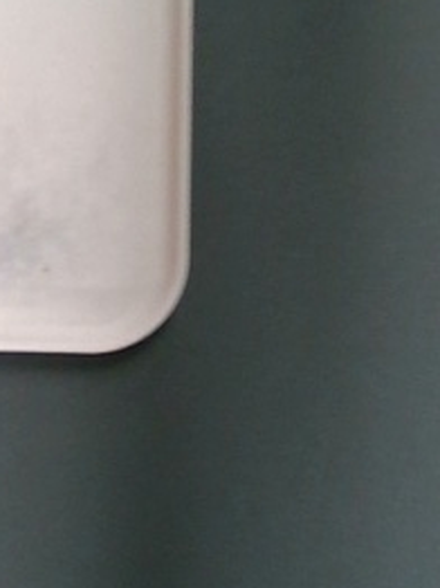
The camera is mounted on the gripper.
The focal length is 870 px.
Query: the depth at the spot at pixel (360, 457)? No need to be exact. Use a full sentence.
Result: In camera coordinates, the spot at pixel (360, 457) has a depth of 34 cm.
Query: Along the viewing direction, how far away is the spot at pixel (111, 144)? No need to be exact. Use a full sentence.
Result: In this image, the depth of the spot at pixel (111, 144) is roughly 32 cm.
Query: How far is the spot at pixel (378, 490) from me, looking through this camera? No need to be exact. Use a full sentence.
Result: The distance from the camera to the spot at pixel (378, 490) is 34 cm.
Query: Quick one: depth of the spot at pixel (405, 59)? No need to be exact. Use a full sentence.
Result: The camera sees the spot at pixel (405, 59) at a depth of 34 cm.
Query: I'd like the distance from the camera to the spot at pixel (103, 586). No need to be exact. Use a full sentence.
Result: Measured from the camera, the spot at pixel (103, 586) is 32 cm away.
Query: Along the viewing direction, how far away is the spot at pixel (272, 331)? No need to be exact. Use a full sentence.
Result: In this image, the depth of the spot at pixel (272, 331) is roughly 33 cm.
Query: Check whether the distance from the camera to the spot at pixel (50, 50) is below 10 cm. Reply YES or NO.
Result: NO
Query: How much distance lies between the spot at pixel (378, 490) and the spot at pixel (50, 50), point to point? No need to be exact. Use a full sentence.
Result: The straight-line distance between the spot at pixel (378, 490) and the spot at pixel (50, 50) is 21 cm.
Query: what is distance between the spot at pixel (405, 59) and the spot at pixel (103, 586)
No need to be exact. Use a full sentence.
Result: The spot at pixel (405, 59) and the spot at pixel (103, 586) are 23 cm apart.
